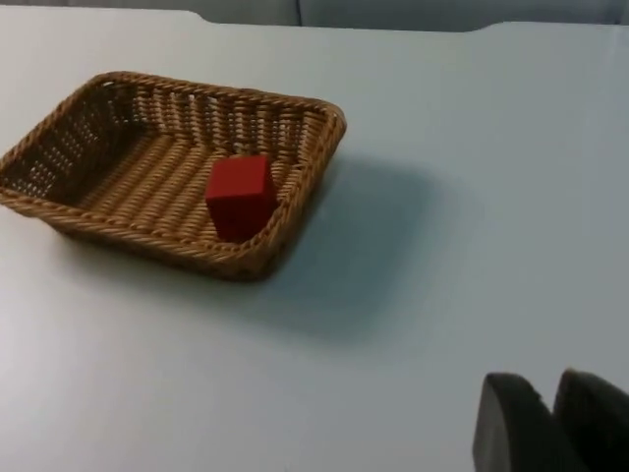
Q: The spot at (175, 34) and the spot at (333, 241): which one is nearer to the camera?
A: The spot at (333, 241)
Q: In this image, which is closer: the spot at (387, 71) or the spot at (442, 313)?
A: The spot at (442, 313)
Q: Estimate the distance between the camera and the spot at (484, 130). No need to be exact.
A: 600 millimeters
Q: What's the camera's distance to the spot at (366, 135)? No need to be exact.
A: 618 millimeters
